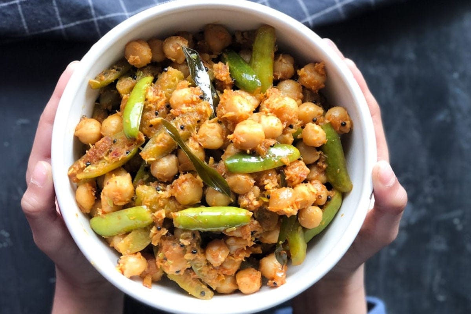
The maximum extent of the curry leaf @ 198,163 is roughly 5.1 cm.
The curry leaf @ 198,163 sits 35.1 cm from the camera.
